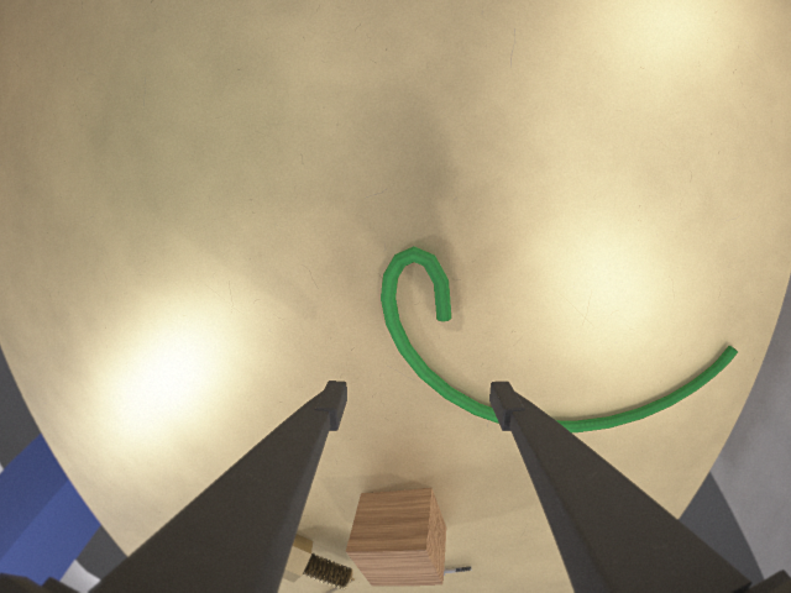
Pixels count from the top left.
### So if I just push forward from here, do I pass within 5 cm of the cube?
No

### How far up or down in the gripper frame must the TCP shift to be aligned with the bolt at (456, 570)? Measure in cm.
down by 17.8

### Do I correct left or right to get aligned with the bolt at (456, 570)?
right

### Calculate the tool-frame translation, excluding approach, that aligns the gripper with the surface at (585, 279). Measure in cm.
right by 6.7, up by 3.7

### Where along the depth axis is the surface at (585, 279), counting from the camera? Measure in cm. Leave out the unit.
14.2

### In the wrist camera image, what side-to-side and up-down translation aligns the tool tip with the bolt at (315, 566)? Measure in cm.
left by 6.4, down by 17.2

